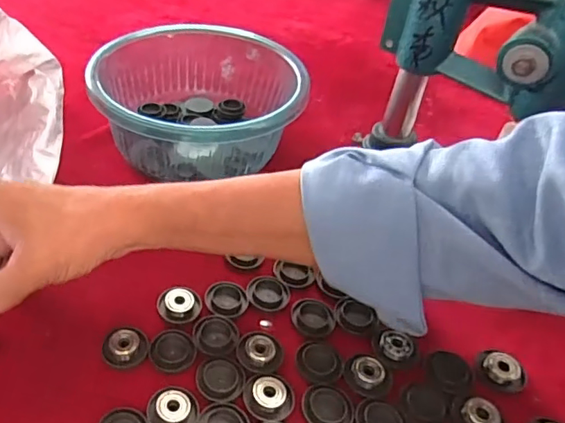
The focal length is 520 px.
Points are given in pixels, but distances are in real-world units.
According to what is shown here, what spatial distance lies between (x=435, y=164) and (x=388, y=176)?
2.8 centimetres

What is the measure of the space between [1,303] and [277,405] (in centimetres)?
18.8

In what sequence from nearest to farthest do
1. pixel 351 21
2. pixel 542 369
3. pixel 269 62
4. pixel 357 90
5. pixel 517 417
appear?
pixel 517 417
pixel 542 369
pixel 269 62
pixel 357 90
pixel 351 21

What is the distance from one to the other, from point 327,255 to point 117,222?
0.133m

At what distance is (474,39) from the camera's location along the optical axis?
0.733 meters

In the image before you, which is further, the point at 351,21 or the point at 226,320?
the point at 351,21

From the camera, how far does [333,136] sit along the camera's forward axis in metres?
0.615

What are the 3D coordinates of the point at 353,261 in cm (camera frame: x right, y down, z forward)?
(4.2, 3.1, 33.4)

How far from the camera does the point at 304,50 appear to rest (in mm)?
767

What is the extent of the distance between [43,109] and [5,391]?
0.870ft

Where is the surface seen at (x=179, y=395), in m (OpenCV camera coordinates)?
(-0.068, 0.121, 0.337)

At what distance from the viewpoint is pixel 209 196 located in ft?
1.053

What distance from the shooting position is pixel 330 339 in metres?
0.398

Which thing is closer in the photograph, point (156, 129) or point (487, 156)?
point (487, 156)

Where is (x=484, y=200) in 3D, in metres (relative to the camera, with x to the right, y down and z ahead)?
(0.110, -0.007, 0.313)

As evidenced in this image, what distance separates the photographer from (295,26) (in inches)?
32.65

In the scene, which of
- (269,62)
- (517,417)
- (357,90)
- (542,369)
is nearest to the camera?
(517,417)

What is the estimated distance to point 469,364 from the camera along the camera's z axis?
400 mm

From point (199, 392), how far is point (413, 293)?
6.05 inches

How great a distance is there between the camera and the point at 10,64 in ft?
1.477

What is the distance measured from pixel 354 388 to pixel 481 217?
0.478 ft

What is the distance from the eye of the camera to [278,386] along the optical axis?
357 millimetres
